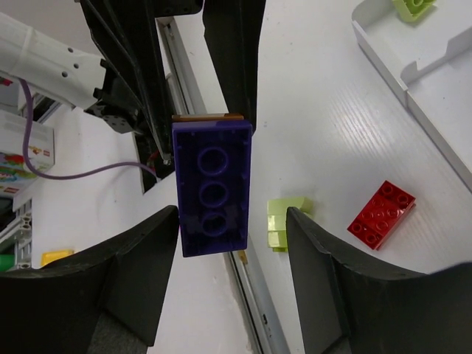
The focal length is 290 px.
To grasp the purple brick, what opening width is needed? Something like 3.1 centimeters.
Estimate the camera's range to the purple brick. About 12.0 centimeters from the camera.
